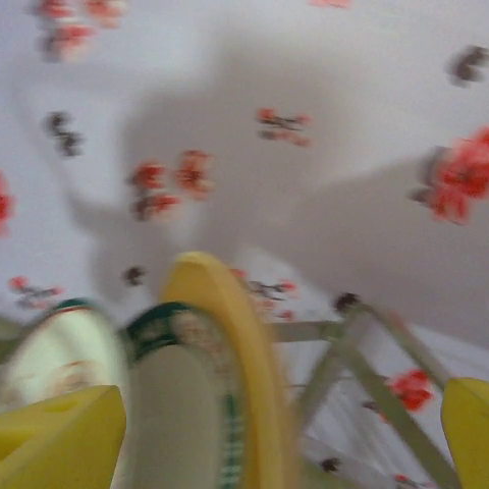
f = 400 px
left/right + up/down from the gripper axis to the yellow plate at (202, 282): 0.048 m left and 0.053 m down
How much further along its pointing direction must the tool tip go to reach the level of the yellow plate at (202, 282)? roughly 0.146 m
